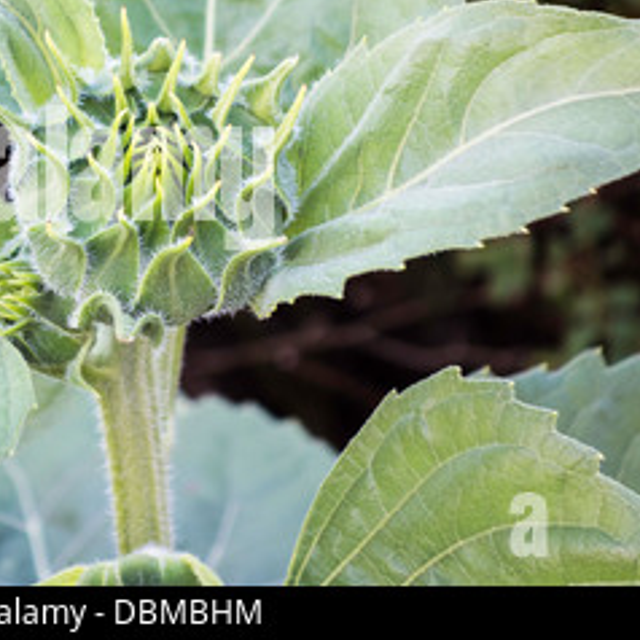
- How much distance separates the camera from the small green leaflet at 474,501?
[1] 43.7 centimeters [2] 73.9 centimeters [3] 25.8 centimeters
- 1
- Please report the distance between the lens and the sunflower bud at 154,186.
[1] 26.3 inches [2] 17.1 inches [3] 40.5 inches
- 2
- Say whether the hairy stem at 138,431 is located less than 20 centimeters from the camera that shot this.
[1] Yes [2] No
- 2
